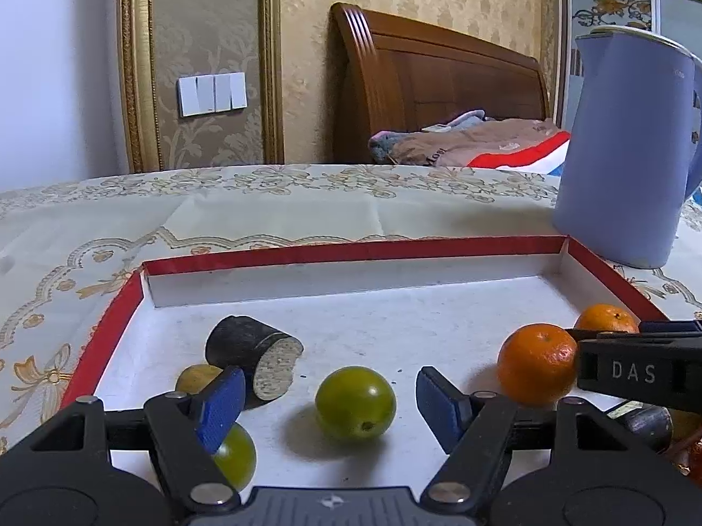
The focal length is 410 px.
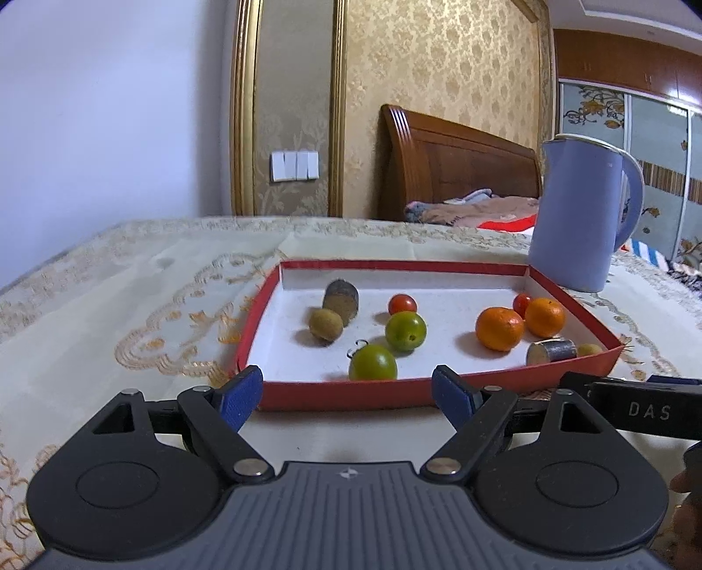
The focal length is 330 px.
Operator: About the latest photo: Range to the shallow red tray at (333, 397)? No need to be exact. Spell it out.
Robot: twenty centimetres
